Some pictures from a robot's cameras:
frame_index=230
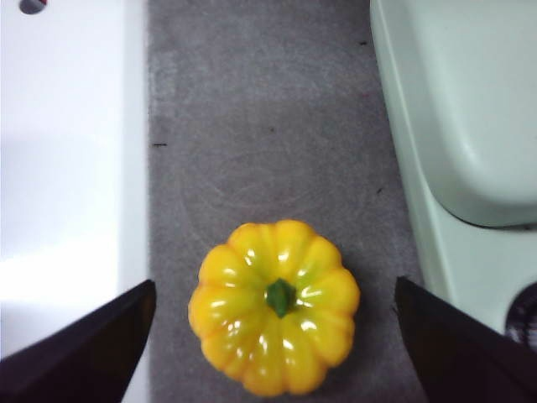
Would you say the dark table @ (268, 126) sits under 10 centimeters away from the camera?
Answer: No.
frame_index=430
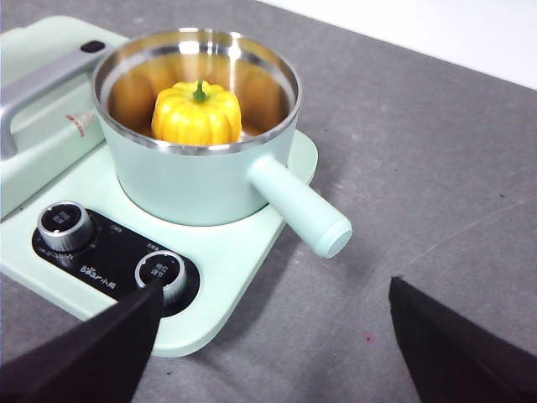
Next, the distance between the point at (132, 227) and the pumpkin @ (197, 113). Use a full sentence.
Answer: Between the point at (132, 227) and the pumpkin @ (197, 113), the distance is 10.8 centimeters.
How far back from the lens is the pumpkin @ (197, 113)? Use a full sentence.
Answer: From the lens, the pumpkin @ (197, 113) is about 32.2 centimeters away.
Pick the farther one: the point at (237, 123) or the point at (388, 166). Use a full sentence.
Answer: Between the point at (237, 123) and the point at (388, 166), the more distant from the lens is the point at (388, 166).
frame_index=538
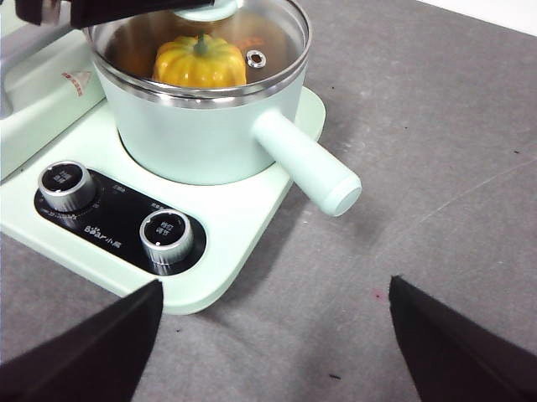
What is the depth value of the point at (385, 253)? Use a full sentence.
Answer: The scene depth at the point at (385, 253) is 34.3 centimeters.
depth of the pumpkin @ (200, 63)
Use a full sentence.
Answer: From where the picture was taken, the pumpkin @ (200, 63) is about 30.9 centimeters away.
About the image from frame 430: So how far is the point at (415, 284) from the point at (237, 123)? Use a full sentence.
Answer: The direct distance between the point at (415, 284) and the point at (237, 123) works out to 22.5 centimeters.
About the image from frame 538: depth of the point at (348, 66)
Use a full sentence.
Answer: In camera coordinates, the point at (348, 66) has a depth of 50.6 centimeters.
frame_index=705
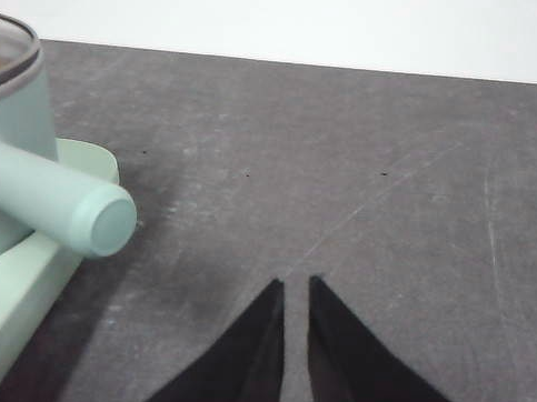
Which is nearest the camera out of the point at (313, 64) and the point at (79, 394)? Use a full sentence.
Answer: Of the point at (313, 64) and the point at (79, 394), the camera is closer to the point at (79, 394).
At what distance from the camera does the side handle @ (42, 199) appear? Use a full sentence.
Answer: From the viewpoint of this photo, the side handle @ (42, 199) is 20.9 centimeters away.
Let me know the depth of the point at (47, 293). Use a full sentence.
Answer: From the viewpoint of this photo, the point at (47, 293) is 27.3 centimeters away.
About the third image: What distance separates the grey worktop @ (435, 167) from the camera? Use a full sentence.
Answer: The scene depth at the grey worktop @ (435, 167) is 41.1 centimeters.
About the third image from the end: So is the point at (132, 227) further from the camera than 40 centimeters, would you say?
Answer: No.
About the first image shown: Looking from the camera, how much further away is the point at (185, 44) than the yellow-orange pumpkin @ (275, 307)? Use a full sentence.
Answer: Taking the yellow-orange pumpkin @ (275, 307) as the reference, the point at (185, 44) is farther away by 10.7 centimeters.
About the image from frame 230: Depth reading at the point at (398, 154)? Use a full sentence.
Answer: The point at (398, 154) is at a depth of 19.9 centimeters.
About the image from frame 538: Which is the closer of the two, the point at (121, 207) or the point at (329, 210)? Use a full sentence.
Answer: Measured from the camera, the closer of the point at (121, 207) and the point at (329, 210) is the point at (329, 210).
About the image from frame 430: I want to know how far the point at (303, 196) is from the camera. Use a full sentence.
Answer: The point at (303, 196) appears at a camera distance of 25.5 centimeters.
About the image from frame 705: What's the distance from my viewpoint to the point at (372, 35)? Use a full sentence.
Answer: The point at (372, 35) has a depth from the camera of 67.7 centimeters.
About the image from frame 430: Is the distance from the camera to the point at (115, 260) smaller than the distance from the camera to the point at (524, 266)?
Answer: Yes.
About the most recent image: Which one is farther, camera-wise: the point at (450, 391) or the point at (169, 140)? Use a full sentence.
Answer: Given the point at (450, 391) and the point at (169, 140), the farther one from the lens is the point at (169, 140).
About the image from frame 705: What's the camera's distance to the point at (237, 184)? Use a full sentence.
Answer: Measured from the camera, the point at (237, 184) is 43.7 centimeters away.
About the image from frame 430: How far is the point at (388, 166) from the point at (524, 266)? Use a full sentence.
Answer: The straight-line distance between the point at (388, 166) and the point at (524, 266) is 17.6 centimeters.
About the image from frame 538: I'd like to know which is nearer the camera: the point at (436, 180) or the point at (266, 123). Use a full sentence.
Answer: Looking at the point at (436, 180) and the point at (266, 123), what sits nearer the lens is the point at (266, 123).
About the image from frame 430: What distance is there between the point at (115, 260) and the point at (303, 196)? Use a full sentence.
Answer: The point at (303, 196) lies at a distance from the point at (115, 260) of about 14.6 centimeters.
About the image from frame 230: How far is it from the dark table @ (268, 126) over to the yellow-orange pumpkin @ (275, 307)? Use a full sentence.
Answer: The straight-line distance between the dark table @ (268, 126) and the yellow-orange pumpkin @ (275, 307) is 12.7 centimeters.
